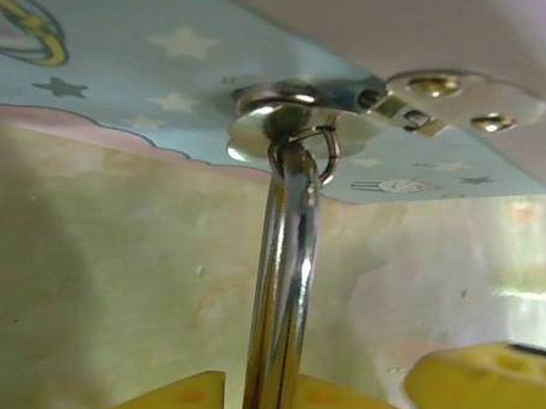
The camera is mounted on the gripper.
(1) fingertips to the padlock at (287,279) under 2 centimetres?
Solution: No.
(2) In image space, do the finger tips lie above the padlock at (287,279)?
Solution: No.
